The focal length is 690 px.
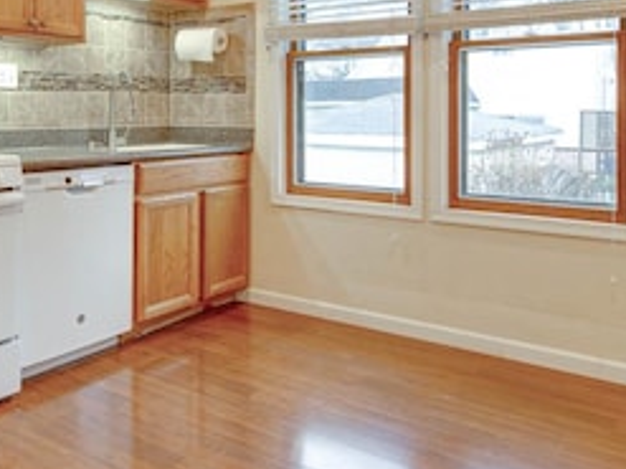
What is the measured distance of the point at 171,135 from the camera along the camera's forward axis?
14.0 feet

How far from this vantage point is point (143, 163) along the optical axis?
10.5 feet

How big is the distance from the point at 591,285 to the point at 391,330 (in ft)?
3.19

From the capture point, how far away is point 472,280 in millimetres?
3420

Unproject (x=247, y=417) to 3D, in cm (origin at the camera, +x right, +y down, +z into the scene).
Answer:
(-26, 64, 265)

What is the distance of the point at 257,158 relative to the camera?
396cm

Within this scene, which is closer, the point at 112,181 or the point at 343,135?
the point at 112,181

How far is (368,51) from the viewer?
3594 mm

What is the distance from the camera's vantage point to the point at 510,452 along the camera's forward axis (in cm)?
251

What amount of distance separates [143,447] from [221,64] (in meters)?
2.37

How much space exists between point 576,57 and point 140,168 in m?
2.01

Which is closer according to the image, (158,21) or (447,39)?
(447,39)

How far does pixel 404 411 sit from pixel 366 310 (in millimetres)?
1000

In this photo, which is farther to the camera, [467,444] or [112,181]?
[112,181]

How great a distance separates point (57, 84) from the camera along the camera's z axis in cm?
348

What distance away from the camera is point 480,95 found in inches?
131

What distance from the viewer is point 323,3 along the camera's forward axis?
11.9ft

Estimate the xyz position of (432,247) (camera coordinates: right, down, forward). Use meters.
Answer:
(0.55, 0.03, 3.50)

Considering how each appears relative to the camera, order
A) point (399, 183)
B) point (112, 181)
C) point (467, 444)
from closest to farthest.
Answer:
point (467, 444) < point (112, 181) < point (399, 183)

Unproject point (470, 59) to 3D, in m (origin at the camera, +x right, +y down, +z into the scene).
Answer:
(0.74, -0.86, 3.34)

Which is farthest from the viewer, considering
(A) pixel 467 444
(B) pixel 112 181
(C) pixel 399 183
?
(C) pixel 399 183

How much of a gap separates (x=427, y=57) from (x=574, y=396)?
1.59 meters

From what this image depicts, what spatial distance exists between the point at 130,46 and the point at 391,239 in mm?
1885
